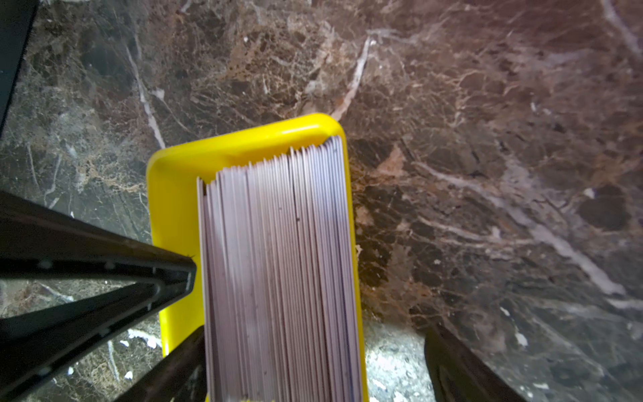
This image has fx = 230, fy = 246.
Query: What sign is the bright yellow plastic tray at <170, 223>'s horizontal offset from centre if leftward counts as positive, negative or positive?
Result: Positive.
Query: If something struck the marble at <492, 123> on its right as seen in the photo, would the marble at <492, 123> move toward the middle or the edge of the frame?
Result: The middle.
